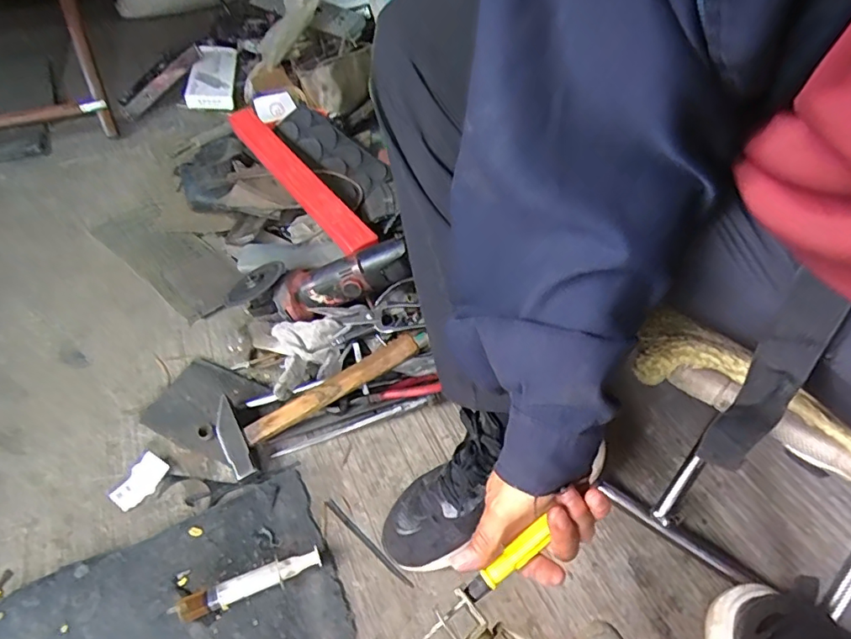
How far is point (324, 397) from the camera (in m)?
0.65
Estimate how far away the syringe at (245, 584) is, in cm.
53.2
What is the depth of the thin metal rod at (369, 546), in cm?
58.6
